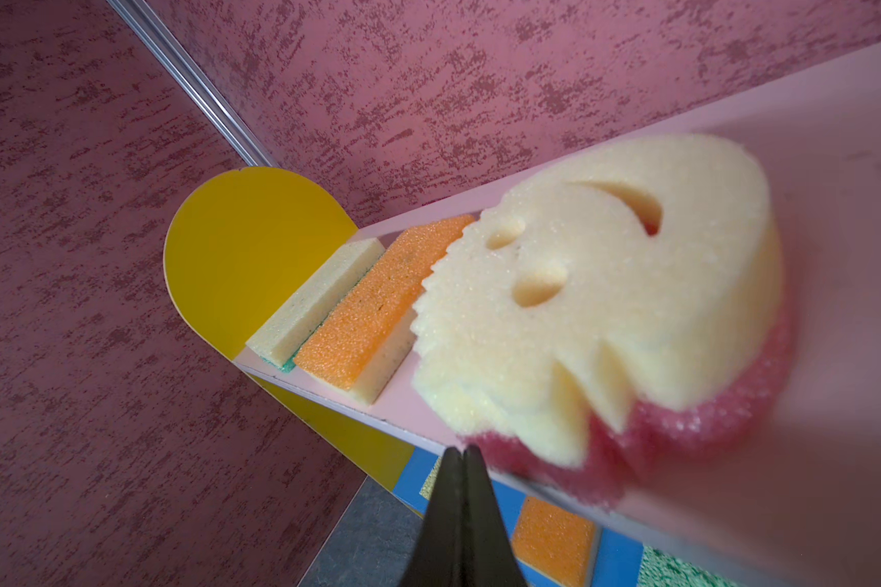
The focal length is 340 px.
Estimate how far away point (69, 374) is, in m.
0.478
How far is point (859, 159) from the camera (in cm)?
11.0
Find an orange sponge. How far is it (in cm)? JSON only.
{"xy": [355, 351], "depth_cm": 16.3}
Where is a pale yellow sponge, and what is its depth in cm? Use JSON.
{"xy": [603, 296], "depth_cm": 7.4}
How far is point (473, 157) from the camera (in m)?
0.364
